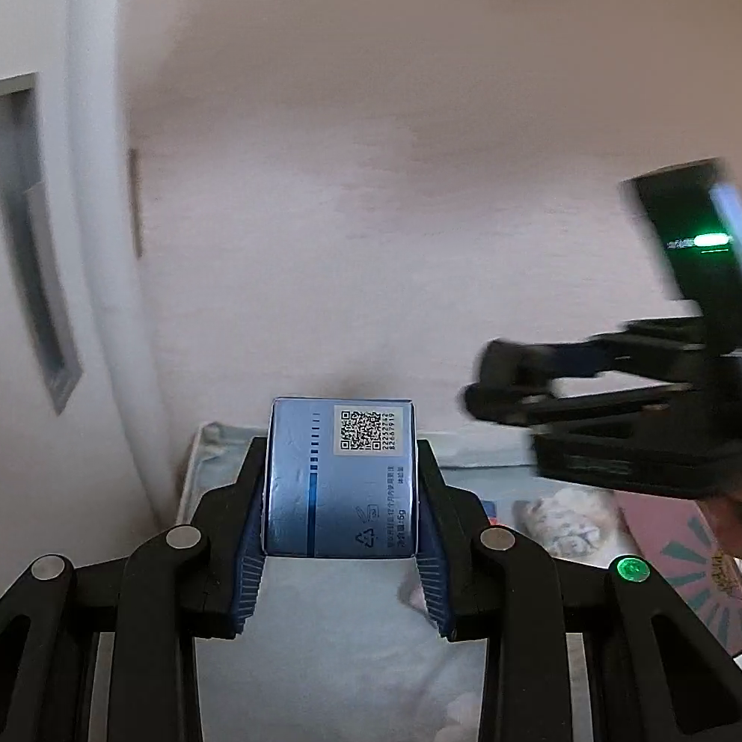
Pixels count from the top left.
Could you tell me the width of the metallic blue box located at <341, 477>, in metres?
approx. 0.034 m
What's the z-distance of the metallic blue box located at <341, 477> from the camera, in metres?
approx. 0.101 m
